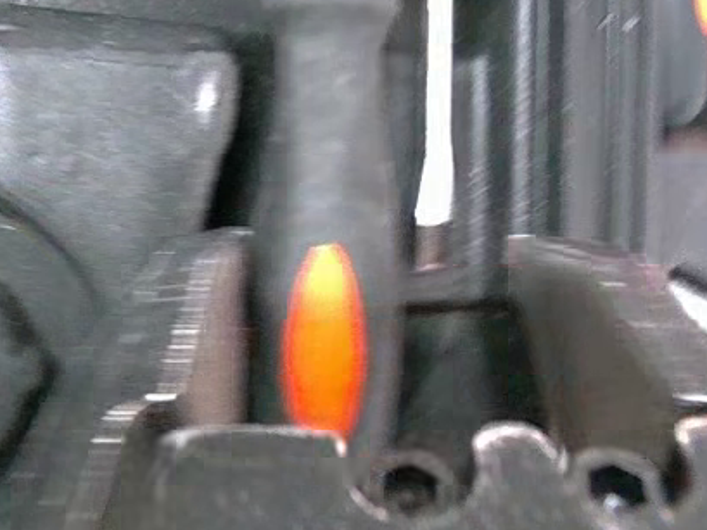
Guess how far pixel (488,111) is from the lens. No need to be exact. 12 cm
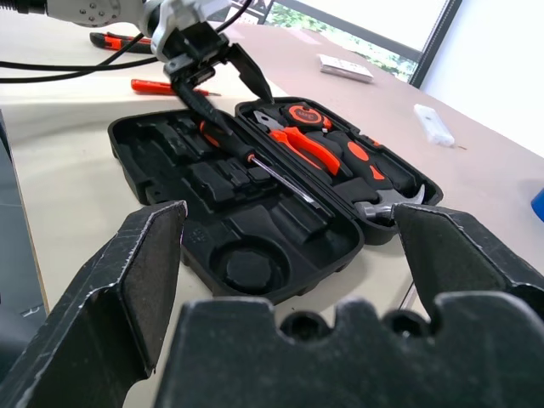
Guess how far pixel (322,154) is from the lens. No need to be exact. 38 cm
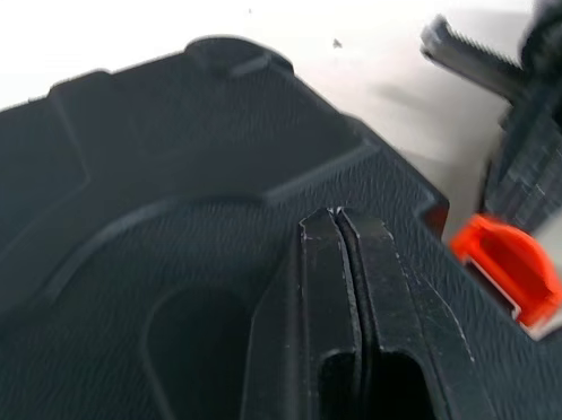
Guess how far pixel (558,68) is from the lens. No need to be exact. 14 cm
